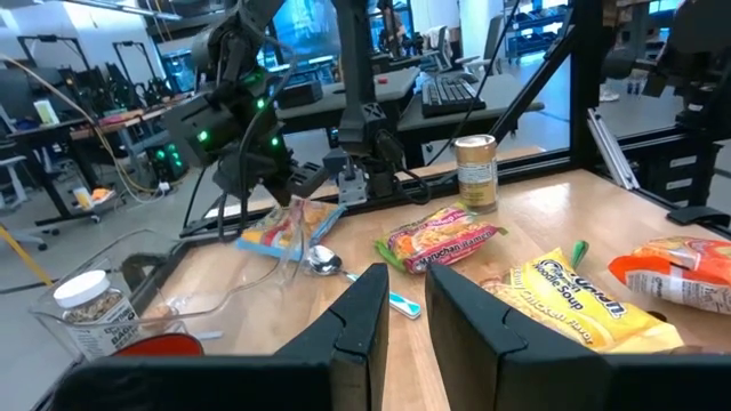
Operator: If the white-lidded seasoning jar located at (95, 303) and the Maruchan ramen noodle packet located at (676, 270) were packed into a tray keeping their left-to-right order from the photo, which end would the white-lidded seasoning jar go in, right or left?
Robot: left
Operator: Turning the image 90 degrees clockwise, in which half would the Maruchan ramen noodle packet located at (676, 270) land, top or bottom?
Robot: bottom
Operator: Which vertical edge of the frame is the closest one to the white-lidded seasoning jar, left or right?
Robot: left
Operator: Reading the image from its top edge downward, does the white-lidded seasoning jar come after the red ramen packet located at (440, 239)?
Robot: yes
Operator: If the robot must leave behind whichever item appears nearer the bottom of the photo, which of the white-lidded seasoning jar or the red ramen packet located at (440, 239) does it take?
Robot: the red ramen packet
